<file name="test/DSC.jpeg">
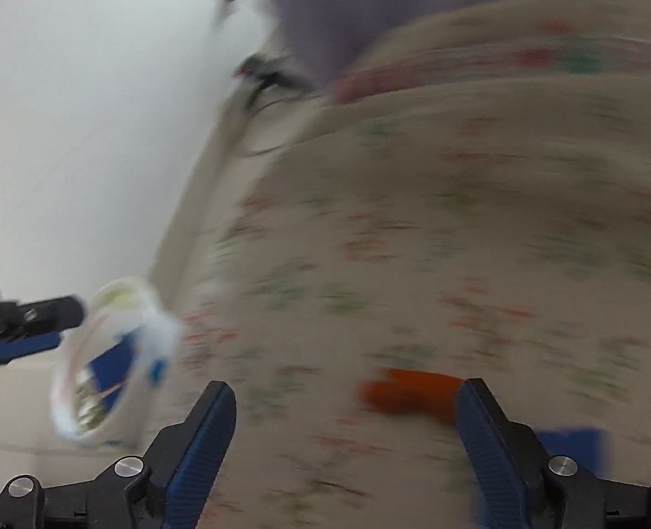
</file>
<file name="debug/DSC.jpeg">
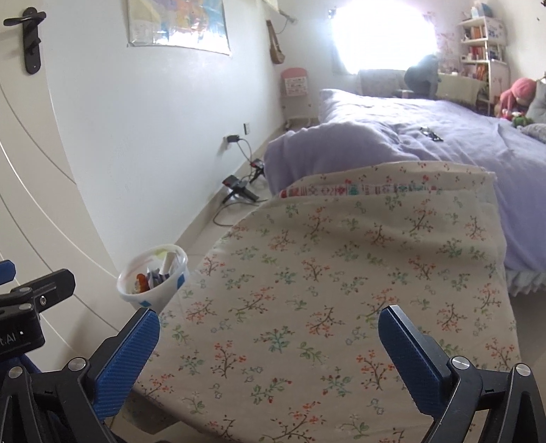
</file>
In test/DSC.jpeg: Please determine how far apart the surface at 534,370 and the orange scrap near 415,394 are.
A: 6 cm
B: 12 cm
A

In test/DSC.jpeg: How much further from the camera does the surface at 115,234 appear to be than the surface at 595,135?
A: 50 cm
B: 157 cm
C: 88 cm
A

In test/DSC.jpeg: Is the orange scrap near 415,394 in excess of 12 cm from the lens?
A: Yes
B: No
A

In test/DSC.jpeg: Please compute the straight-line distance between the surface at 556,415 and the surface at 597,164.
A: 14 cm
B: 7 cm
A

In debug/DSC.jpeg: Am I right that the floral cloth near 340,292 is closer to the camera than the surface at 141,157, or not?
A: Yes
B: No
A

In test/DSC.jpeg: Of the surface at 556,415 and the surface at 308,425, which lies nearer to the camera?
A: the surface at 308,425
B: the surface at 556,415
B

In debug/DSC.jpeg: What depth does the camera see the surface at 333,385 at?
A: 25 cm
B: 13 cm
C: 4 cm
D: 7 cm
A

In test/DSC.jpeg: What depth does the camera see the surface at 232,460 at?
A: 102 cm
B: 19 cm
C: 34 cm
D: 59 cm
B

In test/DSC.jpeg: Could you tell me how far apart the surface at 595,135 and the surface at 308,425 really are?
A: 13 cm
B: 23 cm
B

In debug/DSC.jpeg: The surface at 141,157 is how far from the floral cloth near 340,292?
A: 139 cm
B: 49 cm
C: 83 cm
C

